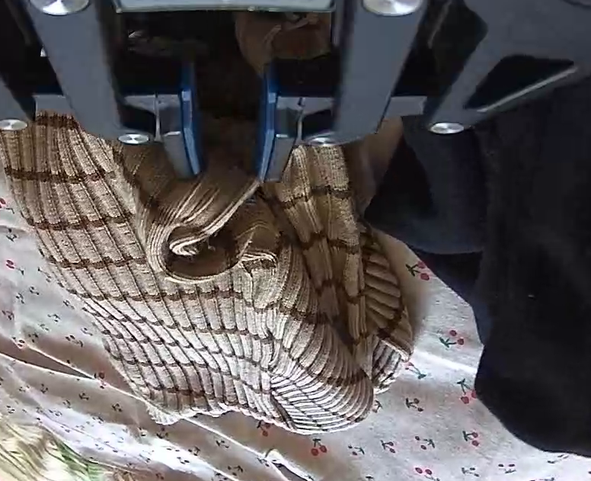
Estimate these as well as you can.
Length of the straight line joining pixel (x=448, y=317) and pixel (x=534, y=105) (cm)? 15.7 cm.
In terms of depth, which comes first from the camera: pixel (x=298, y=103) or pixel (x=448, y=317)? Pixel (x=298, y=103).
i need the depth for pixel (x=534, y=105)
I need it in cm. 14.3 cm.
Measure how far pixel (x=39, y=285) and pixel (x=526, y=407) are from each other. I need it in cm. 39.0 cm.
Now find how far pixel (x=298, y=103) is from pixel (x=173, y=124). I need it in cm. 2.5 cm.
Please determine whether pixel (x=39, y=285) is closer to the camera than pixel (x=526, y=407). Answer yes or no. No.
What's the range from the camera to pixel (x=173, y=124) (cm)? 10.9 cm.
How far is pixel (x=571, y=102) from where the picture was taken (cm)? 13.1 cm.
